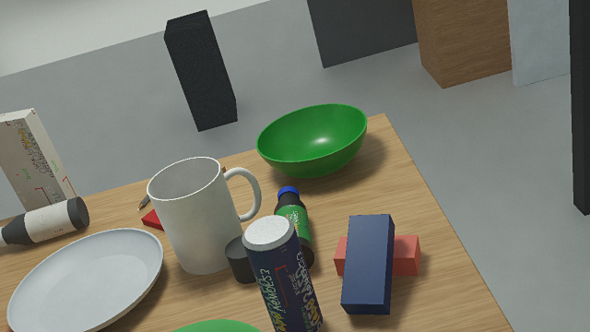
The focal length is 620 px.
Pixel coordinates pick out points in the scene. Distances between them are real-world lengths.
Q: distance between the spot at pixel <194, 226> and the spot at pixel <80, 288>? 199 mm
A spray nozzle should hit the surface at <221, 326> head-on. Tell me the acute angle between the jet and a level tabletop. 66 degrees
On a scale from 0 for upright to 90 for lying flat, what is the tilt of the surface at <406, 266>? 0 degrees
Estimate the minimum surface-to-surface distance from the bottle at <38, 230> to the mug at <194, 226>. 194 mm
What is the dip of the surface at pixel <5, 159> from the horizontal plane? 90 degrees
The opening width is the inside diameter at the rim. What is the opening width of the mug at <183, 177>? 92 mm
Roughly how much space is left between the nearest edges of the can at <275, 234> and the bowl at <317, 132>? 222 mm
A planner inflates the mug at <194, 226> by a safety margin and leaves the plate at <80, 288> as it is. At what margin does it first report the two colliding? 13 mm
